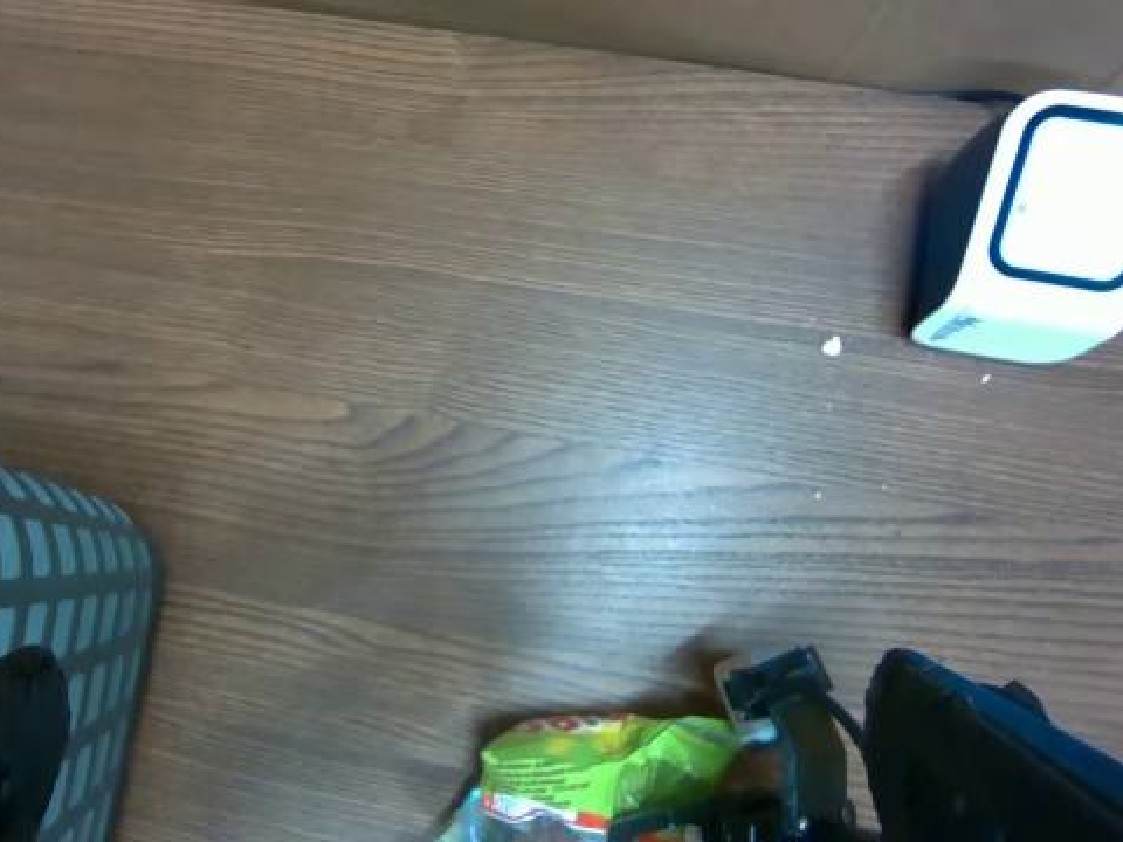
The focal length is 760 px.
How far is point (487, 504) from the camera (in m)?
0.448
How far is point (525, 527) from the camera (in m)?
0.444
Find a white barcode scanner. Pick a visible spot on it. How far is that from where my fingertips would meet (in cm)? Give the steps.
Where the fingertips would meet: pixel (448, 691), depth ≈ 9.5 cm
White barcode scanner: pixel (1051, 202), depth ≈ 37.9 cm
Ahead = object depth − fingertip depth = 37.9 − 9.5 = 28.4 cm
Right of the fingertips ≈ 30.2 cm
Down from the fingertips ≈ -14.5 cm
Total distance = √(ahead² + right² + down²) = √(28.4² + 30.2² + (-14.5)²) = 43.9 cm
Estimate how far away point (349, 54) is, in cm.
49.8
